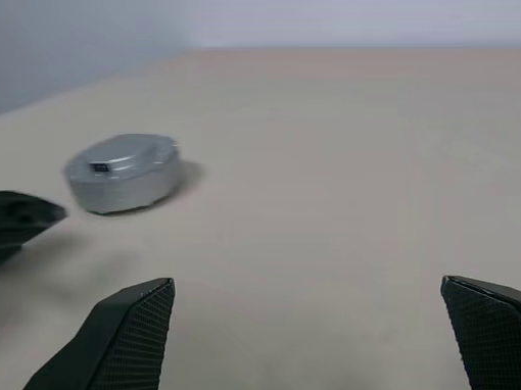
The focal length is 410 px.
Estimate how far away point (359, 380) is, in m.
0.17
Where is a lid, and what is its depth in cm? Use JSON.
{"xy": [125, 173], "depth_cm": 30.1}
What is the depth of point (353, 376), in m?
0.17
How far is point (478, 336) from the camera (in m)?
0.09
